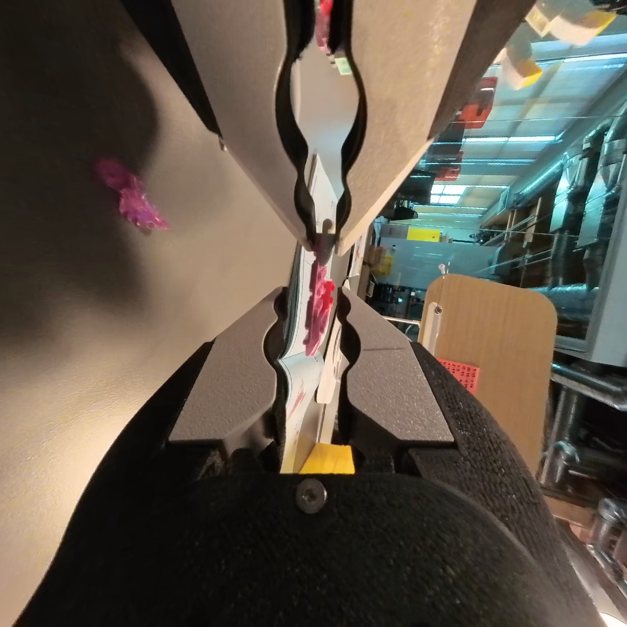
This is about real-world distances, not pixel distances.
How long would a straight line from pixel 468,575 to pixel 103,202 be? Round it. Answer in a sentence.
The distance of pixel 468,575 from pixel 103,202 is about 13 centimeters.

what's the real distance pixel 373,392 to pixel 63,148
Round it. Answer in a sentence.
distance from pixel 373,392 to pixel 63,148 is roughly 11 centimeters

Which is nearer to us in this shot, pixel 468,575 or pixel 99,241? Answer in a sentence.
Of pixel 468,575 and pixel 99,241, the camera is closer to pixel 468,575.

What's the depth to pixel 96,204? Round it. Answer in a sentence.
Along the camera's viewing axis, pixel 96,204 is 9 centimeters out.

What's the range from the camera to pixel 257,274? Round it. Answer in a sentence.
Looking through the camera, pixel 257,274 is about 19 centimeters away.

